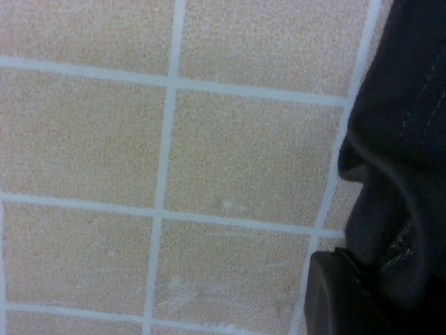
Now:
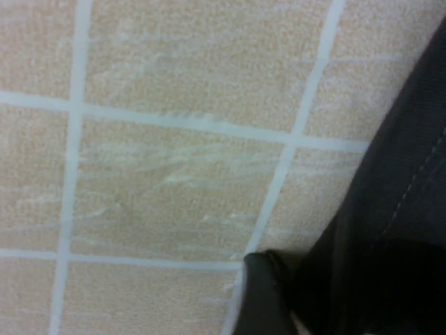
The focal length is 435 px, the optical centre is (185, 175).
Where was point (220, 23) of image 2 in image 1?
[234, 275]
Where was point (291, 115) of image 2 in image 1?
[287, 325]
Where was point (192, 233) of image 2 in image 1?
out of view
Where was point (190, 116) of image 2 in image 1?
[219, 326]
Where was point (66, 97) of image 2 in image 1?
[141, 315]
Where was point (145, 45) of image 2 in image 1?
[188, 288]
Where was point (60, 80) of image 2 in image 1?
[138, 307]
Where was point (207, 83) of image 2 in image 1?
[228, 307]
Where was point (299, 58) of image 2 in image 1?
[287, 293]
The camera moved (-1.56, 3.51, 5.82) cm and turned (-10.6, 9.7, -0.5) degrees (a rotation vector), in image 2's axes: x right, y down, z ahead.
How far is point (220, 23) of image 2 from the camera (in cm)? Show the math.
Same point in image 1: (234, 275)
Lens distortion: small
Without the rotation = (234, 275) rotated by (10.6, -9.7, 0.5) degrees = (159, 192)
Parallax in y = 192 - 23 = 169 px
Pixels from centre = 192 - 175 = 17 px
Depth = (focal length * move down - pixels from centre * move ahead) / parallax = (435 * 3.51 - 17 * 5.82) / 169 = (1526.85 - 98.94) / 169 = 1427.91 / 169 = 8.4 cm
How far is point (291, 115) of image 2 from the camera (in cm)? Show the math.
Same point in image 1: (287, 325)
Lens distortion: small
Without the rotation = (287, 325) rotated by (10.6, -9.7, 0.5) degrees = (208, 237)
Parallax in y = 237 - 115 = 122 px
Pixels from centre = 237 - 175 = 62 px
Depth = (focal length * move down - pixels from centre * move ahead) / parallax = (435 * 3.51 - 62 * 5.82) / 122 = (1526.85 - 360.84) / 122 = 1166.01 / 122 = 9.6 cm
